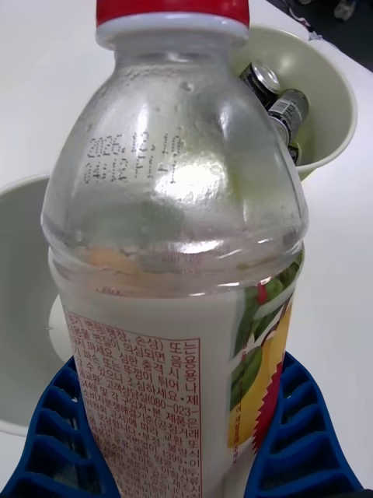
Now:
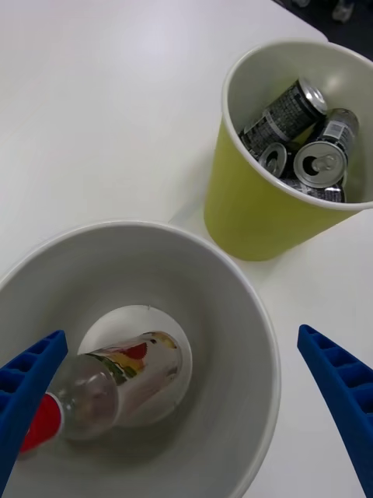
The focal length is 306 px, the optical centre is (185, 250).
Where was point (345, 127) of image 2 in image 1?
[291, 104]
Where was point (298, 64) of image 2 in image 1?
[252, 47]
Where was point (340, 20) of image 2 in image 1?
[341, 18]
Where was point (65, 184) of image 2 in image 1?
[46, 158]
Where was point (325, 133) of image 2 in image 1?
[271, 108]
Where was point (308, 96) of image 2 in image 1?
[259, 77]
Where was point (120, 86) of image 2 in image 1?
[104, 70]
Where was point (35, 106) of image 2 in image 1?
[22, 86]
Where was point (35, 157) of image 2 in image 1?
[19, 132]
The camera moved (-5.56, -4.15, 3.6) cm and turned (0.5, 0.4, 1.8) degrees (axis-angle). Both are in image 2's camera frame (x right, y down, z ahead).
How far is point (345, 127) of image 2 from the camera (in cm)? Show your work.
In image 1: (291, 104)
Lens distortion: small
With the camera's turn undone = (291, 104) rotated by (-0.5, -0.4, -1.8) degrees = (284, 104)
Shift in x = 284 - 345 = -61 px
Pixels from centre = 284 - 185 = 99 px
Depth = (focal length × move right - pixels from centre × move ahead) / shift = (306 × (-5.56) - 99 × 3.6) / (-61) = (-1701.36 - 356.4) / (-61) = -2057.76 / (-61) = 33.7 cm
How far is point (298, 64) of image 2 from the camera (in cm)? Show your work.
In image 1: (252, 47)
Lens distortion: small
With the camera's turn undone = (252, 47) rotated by (-0.5, -0.4, -1.8) degrees = (243, 49)
Shift in x = 243 - 298 = -55 px
Pixels from centre = 243 - 185 = 58 px
Depth = (focal length × move right - pixels from centre × move ahead) / shift = (306 × (-5.56) - 58 × 3.6) / (-55) = (-1701.36 - 208.8) / (-55) = -1910.16 / (-55) = 34.7 cm
